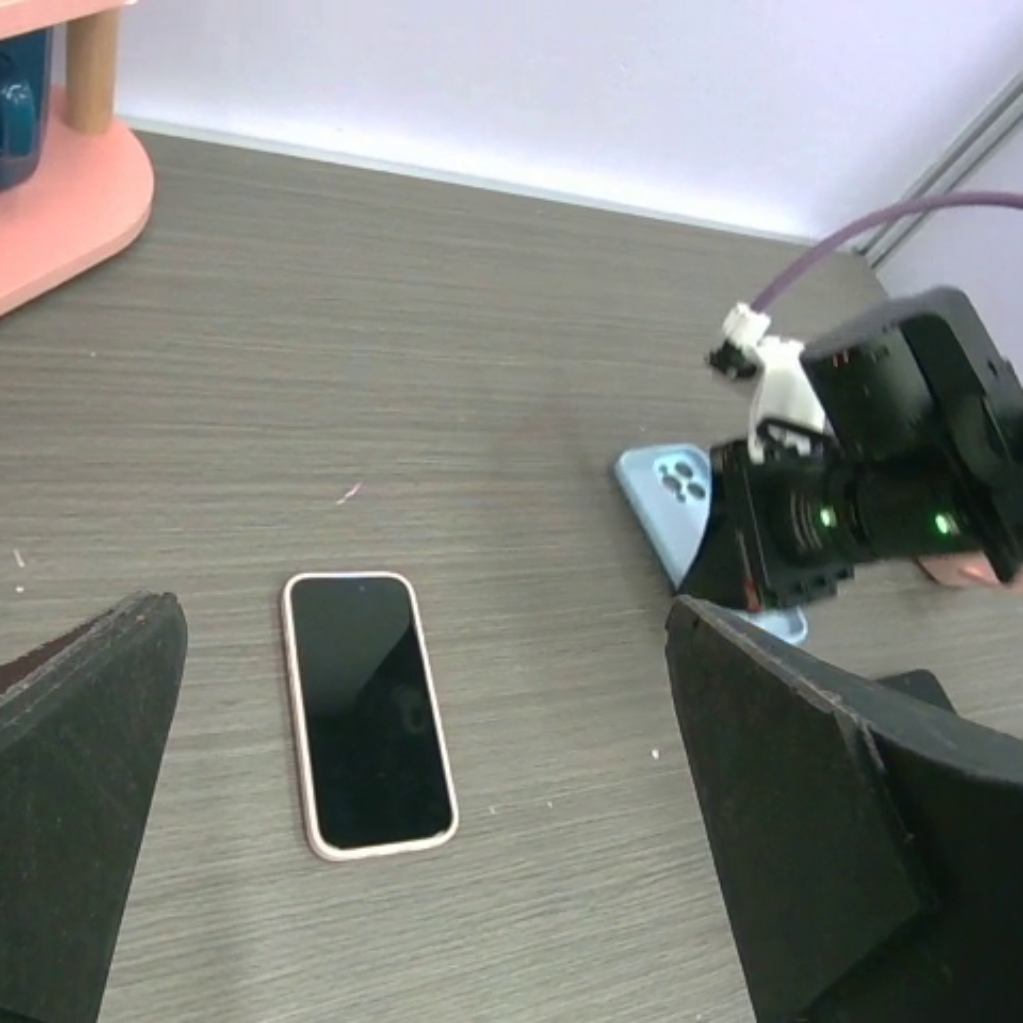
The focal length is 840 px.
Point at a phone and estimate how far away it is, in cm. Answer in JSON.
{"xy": [378, 783], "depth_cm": 41.2}
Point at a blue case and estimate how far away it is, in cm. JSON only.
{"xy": [666, 478], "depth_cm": 59.8}
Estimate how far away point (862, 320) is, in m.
0.373
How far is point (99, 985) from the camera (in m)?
0.113
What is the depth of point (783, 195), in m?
0.883
